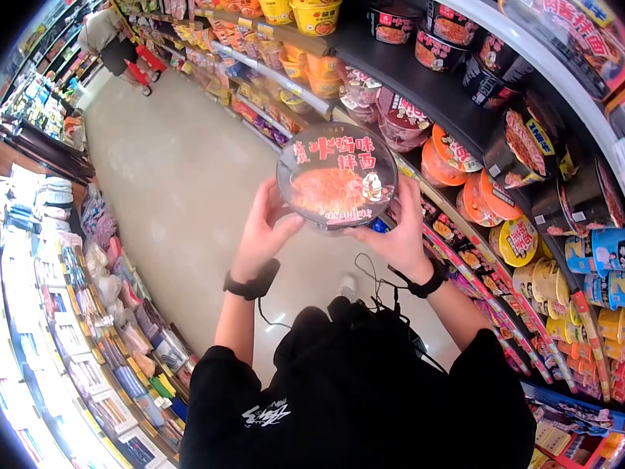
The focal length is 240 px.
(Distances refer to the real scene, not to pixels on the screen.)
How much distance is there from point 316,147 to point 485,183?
398 millimetres

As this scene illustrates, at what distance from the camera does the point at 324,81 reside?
1.998ft

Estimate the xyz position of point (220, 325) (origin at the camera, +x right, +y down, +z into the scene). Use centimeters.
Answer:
(-14.7, 14.4, 34.3)

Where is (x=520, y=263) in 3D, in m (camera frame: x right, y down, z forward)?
(0.576, 0.077, 0.478)

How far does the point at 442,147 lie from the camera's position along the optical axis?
0.446m

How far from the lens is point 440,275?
0.303 m

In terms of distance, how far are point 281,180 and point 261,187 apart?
5.3 cm

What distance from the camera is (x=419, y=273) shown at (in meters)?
0.305

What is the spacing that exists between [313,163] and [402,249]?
0.156 metres

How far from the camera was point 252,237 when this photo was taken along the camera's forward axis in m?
0.320

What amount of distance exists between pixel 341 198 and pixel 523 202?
427 mm

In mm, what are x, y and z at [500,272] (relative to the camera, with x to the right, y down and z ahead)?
(601, 121, 590)

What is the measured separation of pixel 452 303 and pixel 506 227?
39.1cm

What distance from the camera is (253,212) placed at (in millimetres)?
321

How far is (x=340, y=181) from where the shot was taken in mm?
278

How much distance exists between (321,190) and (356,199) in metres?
0.041

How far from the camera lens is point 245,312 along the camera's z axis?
14.01 inches

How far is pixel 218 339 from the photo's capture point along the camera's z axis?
1.126 ft
